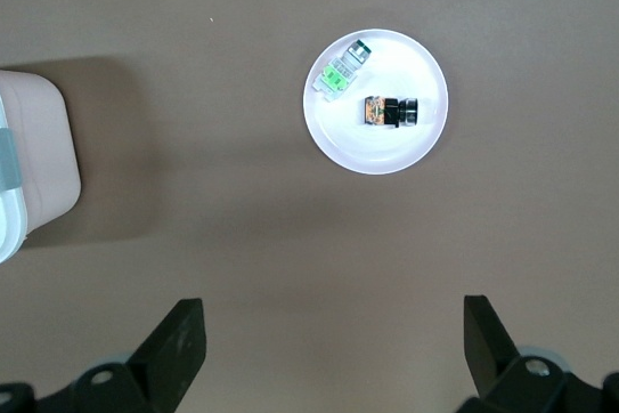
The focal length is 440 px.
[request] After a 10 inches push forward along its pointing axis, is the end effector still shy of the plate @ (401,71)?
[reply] Yes.
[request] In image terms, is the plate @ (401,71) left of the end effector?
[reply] No.
